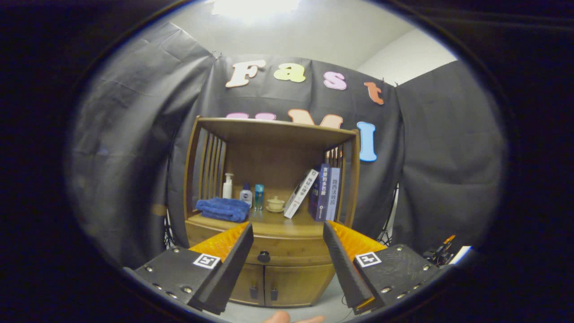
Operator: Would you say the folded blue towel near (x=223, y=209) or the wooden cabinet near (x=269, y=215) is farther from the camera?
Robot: wooden cabinet
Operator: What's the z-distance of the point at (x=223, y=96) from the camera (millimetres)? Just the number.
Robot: 834
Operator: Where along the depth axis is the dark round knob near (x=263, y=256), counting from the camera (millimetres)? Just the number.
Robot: 342
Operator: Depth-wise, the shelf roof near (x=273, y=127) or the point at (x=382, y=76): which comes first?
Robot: shelf roof near (x=273, y=127)
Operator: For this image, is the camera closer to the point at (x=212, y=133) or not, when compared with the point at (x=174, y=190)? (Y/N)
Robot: Y
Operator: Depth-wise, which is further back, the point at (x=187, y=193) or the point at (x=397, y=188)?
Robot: point at (x=397, y=188)
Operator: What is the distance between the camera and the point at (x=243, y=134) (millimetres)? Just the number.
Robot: 574
